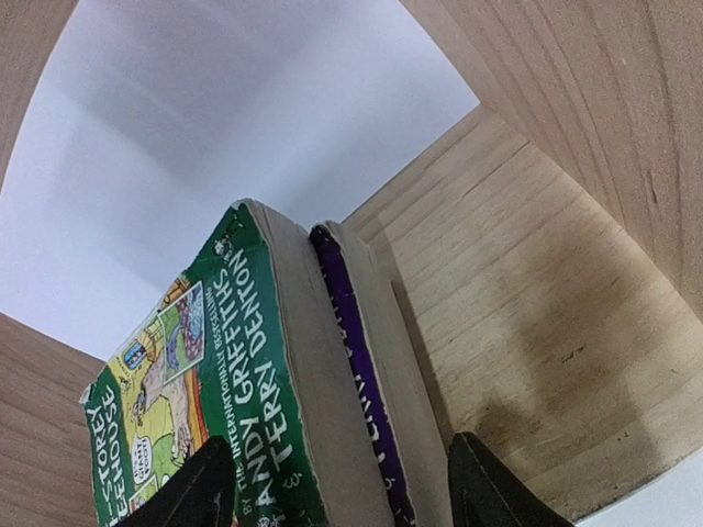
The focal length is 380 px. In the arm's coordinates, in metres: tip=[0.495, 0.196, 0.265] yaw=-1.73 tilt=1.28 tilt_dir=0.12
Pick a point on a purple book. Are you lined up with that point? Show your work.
Purple book: pixel (331, 255)
Going straight down, the gripper lands at: (341, 456)
Gap right in the image ~ -0.007 m
Gap up in the image ~ 0.079 m
Image right, in the arm's axes = (cos(yaw), sin(yaw)) = (cos(-1.73), sin(-1.73)) = (-0.159, -0.987)
Image up, in the arm's axes = (-sin(yaw), cos(yaw)) = (0.987, -0.159)
Move = gap right * image right + gap up * image up = -0.007 * (-0.159, -0.987) + 0.079 * (0.987, -0.159) = (0.079, -0.006) m
New position = tip + move = (0.495, 0.196) + (0.079, -0.006) = (0.574, 0.190) m
Distance to move = sqrt(0.079**2 + (-0.006)**2) = 0.079 m
Lined up (within 0.02 m)? 0.079 >= 0.02, so no
